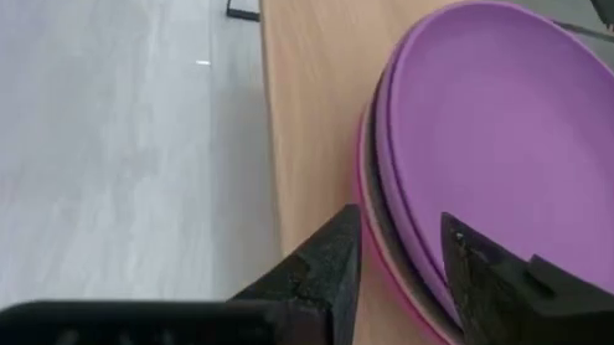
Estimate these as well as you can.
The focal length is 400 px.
Question: what's the side-to-side gap from the fingers to the purple plate at 530,153
Measure in inches. Format: JSON Count right as positive.
Answer: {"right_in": 3.5}

Question: Project the fingertip-to-purple plate at 530,153 vector onto the approach axis: how long is it (inches)? Format: JSON
Answer: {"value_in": 4.8}

